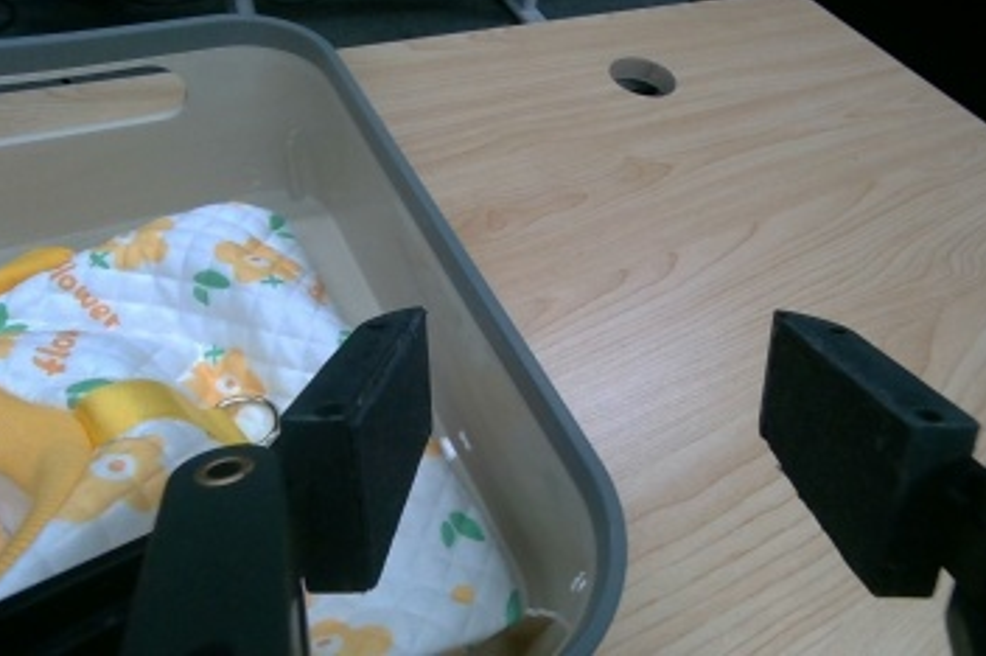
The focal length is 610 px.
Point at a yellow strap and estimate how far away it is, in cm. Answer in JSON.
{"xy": [130, 402], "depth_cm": 17.1}
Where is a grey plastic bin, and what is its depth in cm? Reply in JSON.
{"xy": [270, 138], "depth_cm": 27.9}
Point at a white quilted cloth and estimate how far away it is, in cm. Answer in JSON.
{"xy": [189, 306], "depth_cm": 22.0}
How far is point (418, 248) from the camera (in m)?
0.210
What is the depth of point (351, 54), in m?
0.392
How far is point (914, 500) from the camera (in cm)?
6.9
